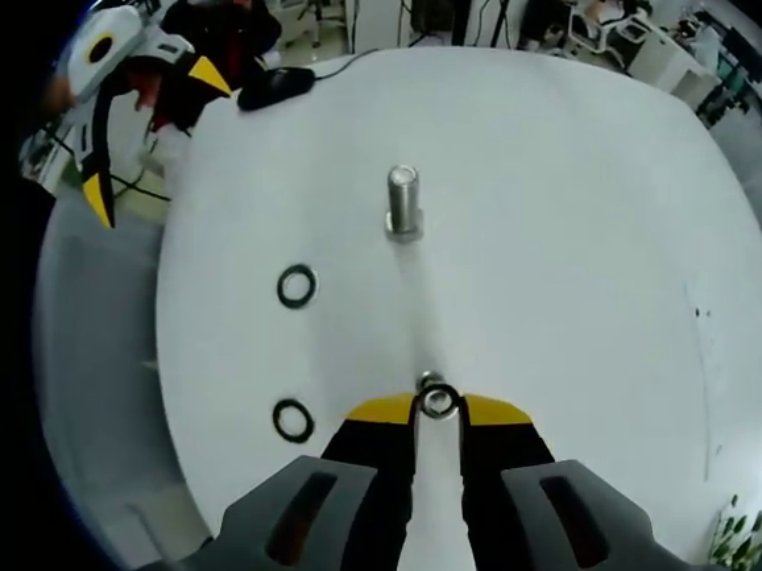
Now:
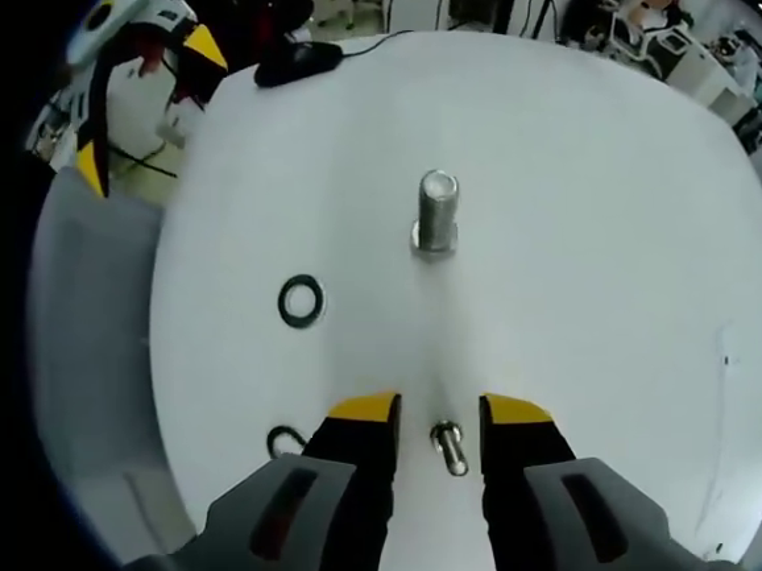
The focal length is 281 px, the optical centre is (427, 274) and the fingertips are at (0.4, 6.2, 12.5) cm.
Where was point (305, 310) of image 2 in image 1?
[300, 293]
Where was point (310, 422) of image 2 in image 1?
[312, 395]
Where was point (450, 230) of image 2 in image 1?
[416, 214]
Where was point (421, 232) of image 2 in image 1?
[393, 219]
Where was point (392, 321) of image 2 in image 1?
[374, 295]
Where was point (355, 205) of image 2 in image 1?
[336, 202]
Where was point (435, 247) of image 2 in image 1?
[406, 229]
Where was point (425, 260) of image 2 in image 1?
[398, 242]
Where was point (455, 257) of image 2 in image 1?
[424, 237]
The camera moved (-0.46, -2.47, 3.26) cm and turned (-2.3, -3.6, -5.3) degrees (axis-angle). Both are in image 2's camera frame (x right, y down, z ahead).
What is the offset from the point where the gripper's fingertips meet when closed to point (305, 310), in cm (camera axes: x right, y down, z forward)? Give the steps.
Match in image 1: (300, 293)
Lens distortion: small
With the camera's turn undone = (300, 293) rotated by (2.3, 3.6, 5.3) degrees = (320, 271)
Parallax in y = 271 - 310 = -39 px
Pixels from centre = 271 - 274 = -3 px
Depth = (focal length * move down - pixels from centre * move ahead) / parallax = (281 * (-2.47) - (-3) * 3.26) / (-39) = (-694.07 - (-9.78)) / (-39) = -684.29 / (-39) = 17.5 cm
Right of the camera ≈ -8.2 cm
Down from the camera ≈ 2.4 cm
Offset = (right, down, depth) - fingertips = (-8.2, 2.4, 17.5) - (0.4, 6.2, 12.5) = (-8.6, -3.8, 5.0) cm
Is that point where the fingertips would close? no
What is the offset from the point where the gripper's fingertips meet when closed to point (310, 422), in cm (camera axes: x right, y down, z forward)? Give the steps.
Match in image 1: (312, 395)
Lens distortion: too large to triangulate
Estimated depth ≈ 15.0 cm
Right of the camera ≈ -7.5 cm
Down from the camera ≈ 9.5 cm
Offset = (right, down, depth) - fingertips = (-7.5, 9.5, 15.0) - (0.4, 6.2, 12.5) = (-7.9, 3.3, 2.5) cm
Is that point where the fingertips would close? no
